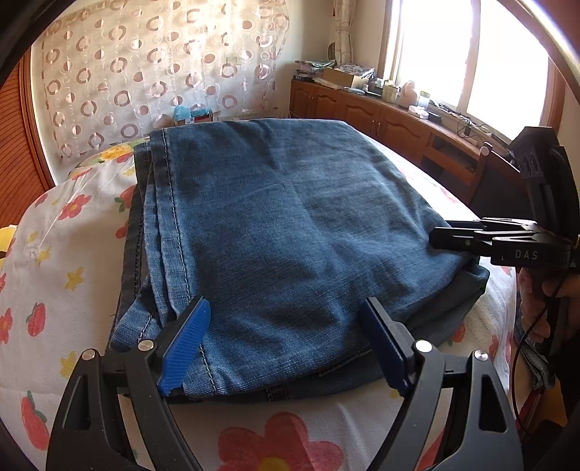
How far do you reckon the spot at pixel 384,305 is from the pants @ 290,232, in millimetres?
65 millimetres
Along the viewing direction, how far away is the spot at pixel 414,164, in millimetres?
1123 millimetres
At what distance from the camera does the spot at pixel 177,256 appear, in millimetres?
107 millimetres
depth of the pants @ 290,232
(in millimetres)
128 millimetres
